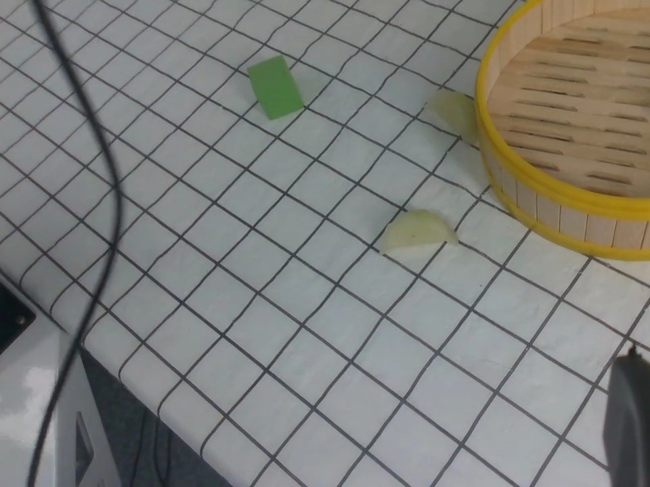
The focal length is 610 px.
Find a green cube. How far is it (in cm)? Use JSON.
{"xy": [278, 95], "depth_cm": 54.9}
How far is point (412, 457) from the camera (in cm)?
39.2
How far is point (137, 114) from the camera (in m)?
0.609
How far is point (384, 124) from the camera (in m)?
0.538
